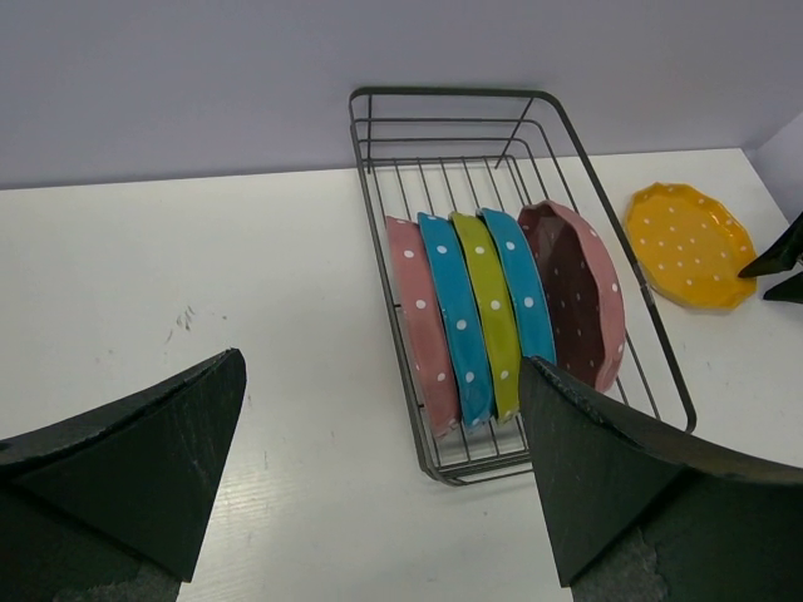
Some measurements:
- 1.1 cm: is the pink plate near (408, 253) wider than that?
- Yes.
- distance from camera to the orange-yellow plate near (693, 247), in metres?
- Looks like 0.660 m.
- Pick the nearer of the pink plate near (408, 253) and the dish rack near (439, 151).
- The pink plate is closer to the camera.
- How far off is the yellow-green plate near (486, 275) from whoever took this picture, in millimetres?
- That's 357 mm.
